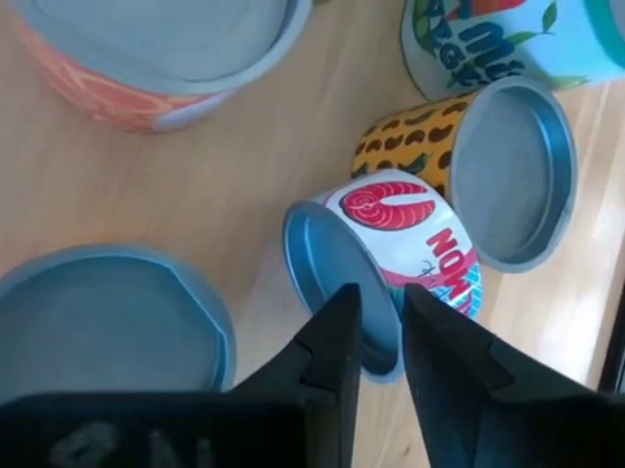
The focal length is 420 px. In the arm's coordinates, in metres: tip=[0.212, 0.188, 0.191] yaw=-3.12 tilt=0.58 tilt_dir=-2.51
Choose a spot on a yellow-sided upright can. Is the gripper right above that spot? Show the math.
Yellow-sided upright can: at (513, 176)
Where the gripper would land: (308, 279)
Gap right in the image ≈ 0.067 m
Gap up in the image ≈ 0.038 m
Image right, in the arm's axes = (cos(yaw), sin(yaw)) = (cos(-3.12), sin(-3.12)) = (-1.000, -0.022)
Image up, in the arm's axes = (-sin(yaw), cos(yaw)) = (0.022, -1.000)
Move = gap right * image right + gap up * image up = 0.067 * (-1.000, -0.022) + 0.038 * (0.022, -1.000) = (-0.066, -0.039) m
New position = tip + move = (0.212, 0.188) + (-0.066, -0.039) = (0.146, 0.149) m
Distance to move = sqrt((-0.066)^2 + (-0.039)^2) = 0.077 m
Lined up (within 0.02 m)? 0.077 >= 0.02, so no
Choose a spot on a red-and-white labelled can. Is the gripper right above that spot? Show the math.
Red-and-white labelled can: at (413, 247)
Where the gripper would land: (308, 279)
Gap right in the image ≈ 0.012 m
Gap up in the image ≈ 0.014 m
Image right, in the arm's axes = (cos(yaw), sin(yaw)) = (cos(-3.12), sin(-3.12)) = (-1.000, -0.022)
Image up, in the arm's axes = (-sin(yaw), cos(yaw)) = (0.022, -1.000)
Move = gap right * image right + gap up * image up = 0.012 * (-1.000, -0.022) + 0.014 * (0.022, -1.000) = (-0.012, -0.014) m
New position = tip + move = (0.212, 0.188) + (-0.012, -0.014) = (0.200, 0.174) m
Distance to move = sqrt((-0.012)^2 + (-0.014)^2) = 0.018 m
Lined up (within 0.02 m)? 0.018 < 0.02, so yes
